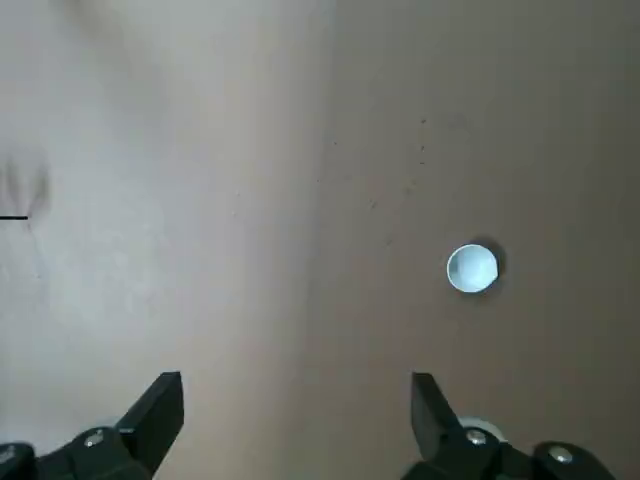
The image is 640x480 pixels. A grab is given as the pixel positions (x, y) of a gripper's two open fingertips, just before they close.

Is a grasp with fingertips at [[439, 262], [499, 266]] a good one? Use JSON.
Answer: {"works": true}

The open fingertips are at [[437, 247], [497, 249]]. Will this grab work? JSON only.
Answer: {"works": false, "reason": "slips"}

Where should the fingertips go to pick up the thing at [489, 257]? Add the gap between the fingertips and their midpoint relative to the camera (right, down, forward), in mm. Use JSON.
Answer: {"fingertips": [[448, 290], [488, 242]], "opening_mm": 86, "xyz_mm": [205, 35, 537]}

